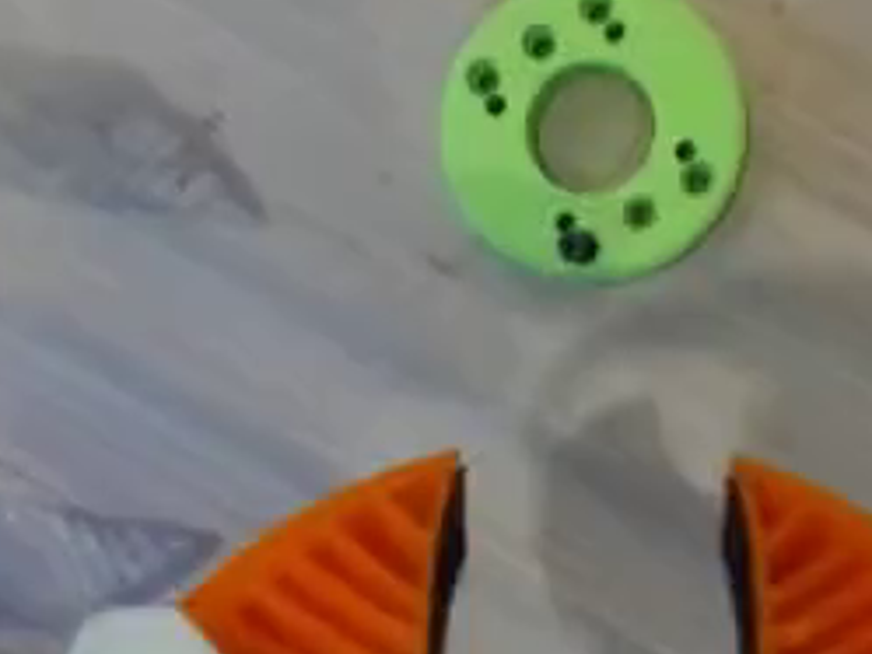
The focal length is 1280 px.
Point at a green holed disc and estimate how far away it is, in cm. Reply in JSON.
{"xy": [583, 22], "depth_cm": 36.9}
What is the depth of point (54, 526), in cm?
42.0
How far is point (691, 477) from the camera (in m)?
0.399
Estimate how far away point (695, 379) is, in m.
0.396
